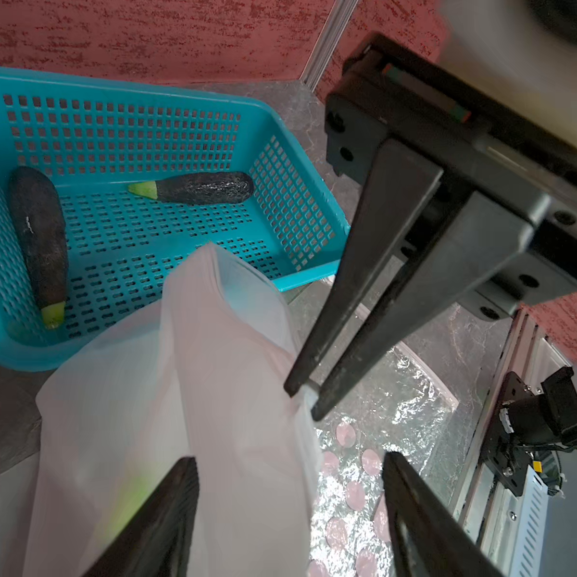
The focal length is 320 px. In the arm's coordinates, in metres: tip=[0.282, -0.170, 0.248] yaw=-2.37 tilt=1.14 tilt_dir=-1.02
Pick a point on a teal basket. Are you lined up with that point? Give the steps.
Teal basket: at (106, 135)
Where the gripper would land if lowered straight down: (166, 511)
Error right in the image ≈ -0.144 m
Error up in the image ≈ 0.321 m
Image right, in the arm's axes = (cos(yaw), sin(yaw)) = (cos(-2.37), sin(-2.37)) = (-0.717, -0.697)
Image up, in the arm's axes = (-sin(yaw), cos(yaw)) = (0.697, -0.717)
Move = error right × image right + error up × image up = -0.144 × (-0.717, -0.697) + 0.321 × (0.697, -0.717) = (0.327, -0.130) m
Target = tip + move = (0.282, -0.170) + (0.327, -0.130) = (0.609, -0.300) m
Length of the move = √(0.327² + (-0.130)²) = 0.352 m
Lined up (within 0.02 m)? 0.352 ≥ 0.02, so no
